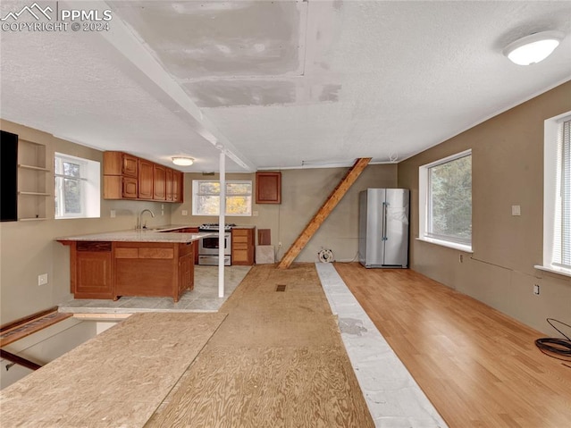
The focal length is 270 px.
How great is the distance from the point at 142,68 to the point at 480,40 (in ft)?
7.46

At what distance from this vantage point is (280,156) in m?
5.47

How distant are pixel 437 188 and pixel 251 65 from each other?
14.5ft

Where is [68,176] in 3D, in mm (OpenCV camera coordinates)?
(-3181, -549, 3942)

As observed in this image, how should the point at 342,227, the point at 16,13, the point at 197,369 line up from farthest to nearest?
the point at 342,227, the point at 16,13, the point at 197,369

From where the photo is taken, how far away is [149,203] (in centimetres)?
595

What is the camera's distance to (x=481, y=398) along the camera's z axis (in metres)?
1.81

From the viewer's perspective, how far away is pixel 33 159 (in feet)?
11.0

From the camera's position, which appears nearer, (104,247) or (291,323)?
(291,323)

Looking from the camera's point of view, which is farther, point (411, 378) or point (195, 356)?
point (411, 378)

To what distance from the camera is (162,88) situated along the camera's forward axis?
80.9 inches

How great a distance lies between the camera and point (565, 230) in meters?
2.61

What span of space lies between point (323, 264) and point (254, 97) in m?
4.69

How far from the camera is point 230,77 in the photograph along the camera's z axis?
221 cm

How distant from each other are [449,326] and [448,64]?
258 centimetres

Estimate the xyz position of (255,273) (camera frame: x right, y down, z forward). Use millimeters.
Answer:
(-614, 1206, 5419)

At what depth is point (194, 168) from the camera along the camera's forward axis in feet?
21.1

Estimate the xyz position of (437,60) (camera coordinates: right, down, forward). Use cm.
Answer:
(114, -115, 202)

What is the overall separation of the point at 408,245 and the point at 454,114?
3.31m

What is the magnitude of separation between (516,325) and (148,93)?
4.30 m

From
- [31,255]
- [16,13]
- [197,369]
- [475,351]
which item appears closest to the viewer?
[197,369]

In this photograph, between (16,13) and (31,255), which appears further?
(31,255)

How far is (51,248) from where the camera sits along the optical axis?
11.6 ft
